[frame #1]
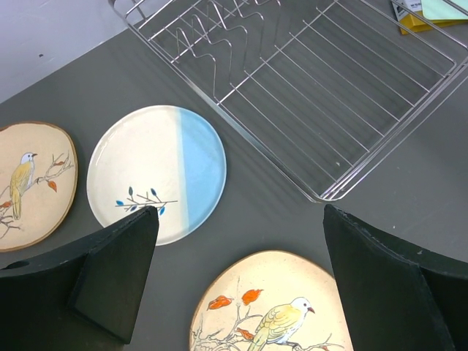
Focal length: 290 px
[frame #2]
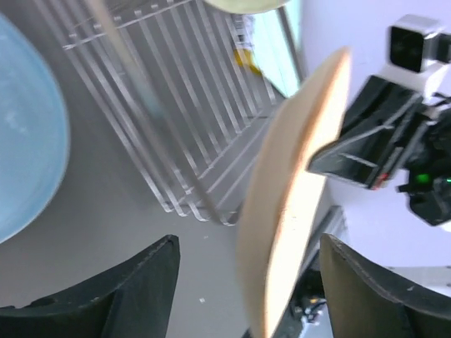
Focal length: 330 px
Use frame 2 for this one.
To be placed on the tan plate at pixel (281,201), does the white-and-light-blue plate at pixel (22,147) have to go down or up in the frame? down
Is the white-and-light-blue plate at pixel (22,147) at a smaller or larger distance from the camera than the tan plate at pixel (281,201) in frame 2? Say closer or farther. farther
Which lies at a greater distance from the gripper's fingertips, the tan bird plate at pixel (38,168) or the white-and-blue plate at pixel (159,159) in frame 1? tan bird plate
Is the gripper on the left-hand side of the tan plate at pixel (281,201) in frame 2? Yes
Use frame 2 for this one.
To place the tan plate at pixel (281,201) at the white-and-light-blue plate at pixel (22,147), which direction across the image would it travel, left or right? left
